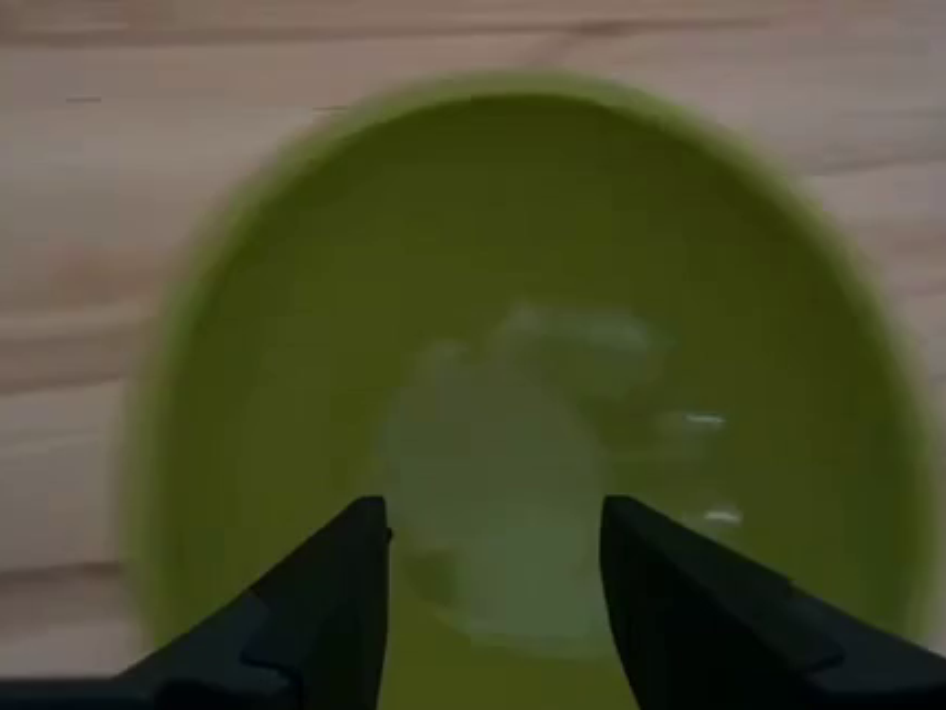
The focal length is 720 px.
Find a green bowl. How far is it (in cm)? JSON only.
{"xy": [520, 311], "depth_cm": 22.1}
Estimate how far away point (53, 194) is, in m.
0.221
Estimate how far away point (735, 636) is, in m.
0.067
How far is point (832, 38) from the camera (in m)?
0.308
